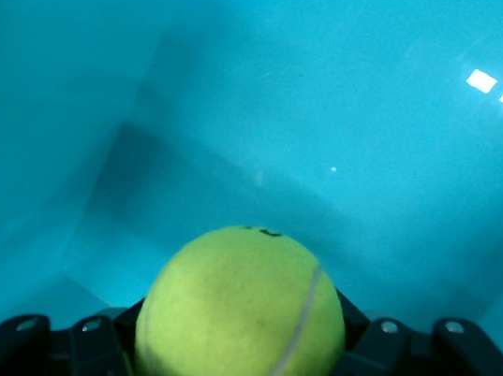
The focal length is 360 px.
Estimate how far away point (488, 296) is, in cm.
18.4
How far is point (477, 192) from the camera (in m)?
0.175
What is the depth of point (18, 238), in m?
0.174
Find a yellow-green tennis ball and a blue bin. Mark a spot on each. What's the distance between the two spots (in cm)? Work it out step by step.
Yellow-green tennis ball: pixel (244, 303), depth: about 9.8 cm
Blue bin: pixel (354, 91), depth: about 17.5 cm
Gap in the image plane: about 8.5 cm
Depth gap = 17.5 - 9.8 = 7.7 cm
Straight-line distance = sqrt(gap in the image plane^2 + depth gap^2) = sqrt(8.5^2 + 7.7^2) = 11.5 cm
